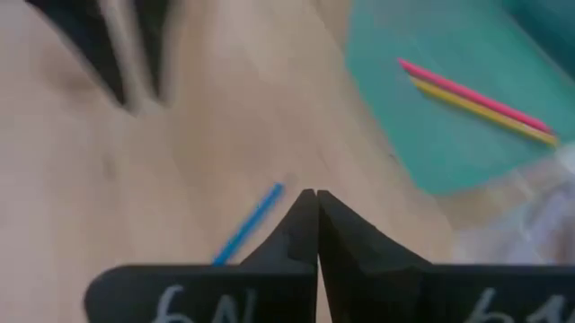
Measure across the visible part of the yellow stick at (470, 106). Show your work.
True size ≈ 15.6 cm
Opposite edges: (411, 81), (557, 143)
Size in pixels = √((557 − 411)² + (143 − 81)²) = 159 px
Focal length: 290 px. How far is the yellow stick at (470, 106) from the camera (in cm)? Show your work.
Distance from the camera = focal length × true size ÷ size in pixels = 290 × 15.6 ÷ 159 = 28.5 cm
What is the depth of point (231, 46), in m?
0.294
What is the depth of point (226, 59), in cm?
28.5
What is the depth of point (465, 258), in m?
0.229
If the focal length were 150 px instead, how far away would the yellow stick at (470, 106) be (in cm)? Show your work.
Distance from the camera = focal length × true size ÷ size in pixels = 150 × 15.6 ÷ 159 = 14.7 cm
